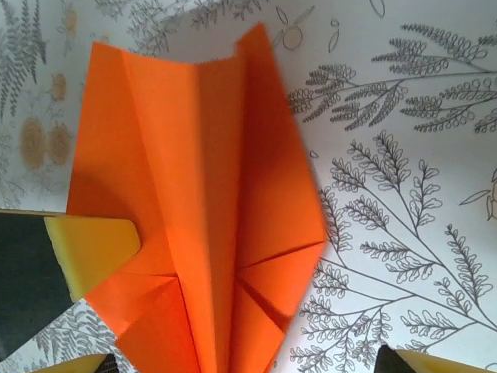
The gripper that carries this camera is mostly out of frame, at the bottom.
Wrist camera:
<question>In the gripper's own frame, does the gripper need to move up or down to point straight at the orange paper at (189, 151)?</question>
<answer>It's up.</answer>
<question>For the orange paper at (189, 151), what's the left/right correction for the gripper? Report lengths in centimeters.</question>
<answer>My estimate is 2.0 cm to the left.</answer>
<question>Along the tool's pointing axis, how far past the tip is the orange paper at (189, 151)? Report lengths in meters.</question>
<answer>Approximately 0.068 m.</answer>
